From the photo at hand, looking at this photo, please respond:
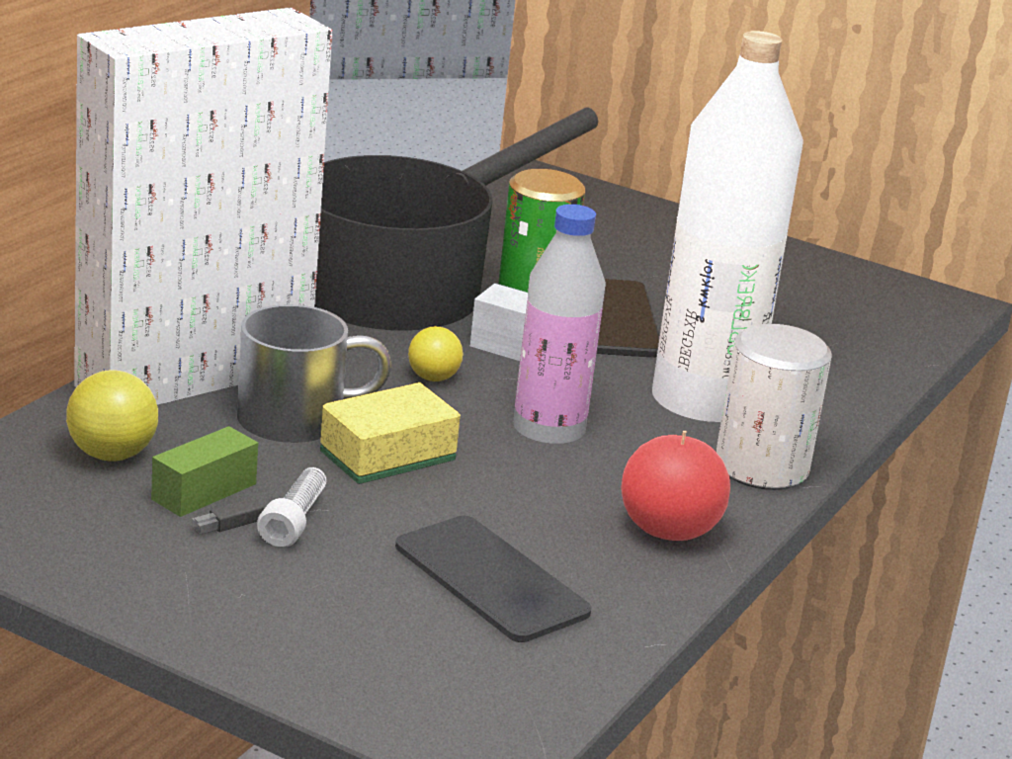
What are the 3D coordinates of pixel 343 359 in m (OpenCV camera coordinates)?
(-0.124, -0.015, 1.598)

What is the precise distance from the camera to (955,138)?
1946 millimetres

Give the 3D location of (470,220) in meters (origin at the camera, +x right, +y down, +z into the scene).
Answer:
(-0.030, -0.135, 1.777)

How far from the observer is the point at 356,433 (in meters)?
1.54

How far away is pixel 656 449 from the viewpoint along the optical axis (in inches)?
59.08

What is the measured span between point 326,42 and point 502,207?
1.656 feet

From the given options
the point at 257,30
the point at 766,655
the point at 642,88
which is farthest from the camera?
the point at 766,655

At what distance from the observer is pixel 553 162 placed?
2.18 meters

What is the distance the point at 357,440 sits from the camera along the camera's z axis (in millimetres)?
1538

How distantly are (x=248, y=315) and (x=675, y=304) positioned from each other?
0.34m

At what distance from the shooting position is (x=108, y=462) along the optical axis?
1544 mm

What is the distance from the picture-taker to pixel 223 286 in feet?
5.31

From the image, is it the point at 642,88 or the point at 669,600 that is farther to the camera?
the point at 642,88

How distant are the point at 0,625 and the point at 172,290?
0.32 meters

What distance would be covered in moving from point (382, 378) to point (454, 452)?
0.09 metres

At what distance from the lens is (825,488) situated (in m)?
1.62

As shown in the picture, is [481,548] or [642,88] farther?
[642,88]
